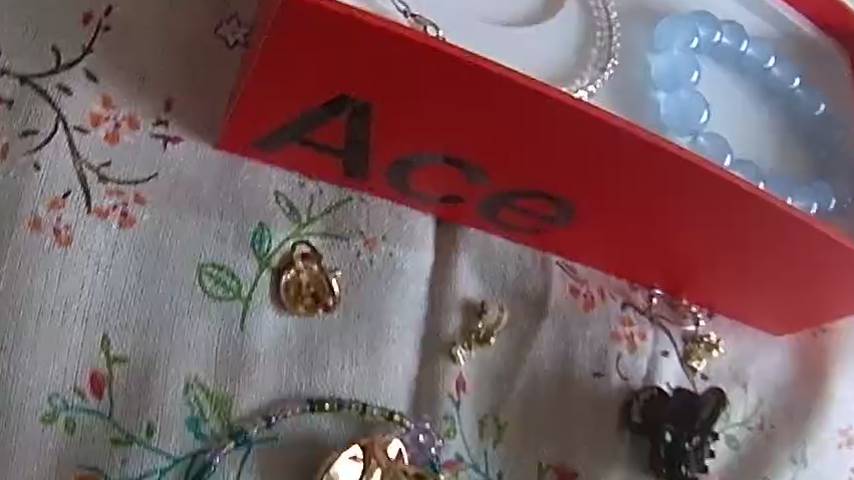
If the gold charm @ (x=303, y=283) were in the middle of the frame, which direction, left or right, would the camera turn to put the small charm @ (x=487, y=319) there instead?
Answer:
right
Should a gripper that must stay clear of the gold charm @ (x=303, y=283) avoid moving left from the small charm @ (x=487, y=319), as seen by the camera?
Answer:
yes
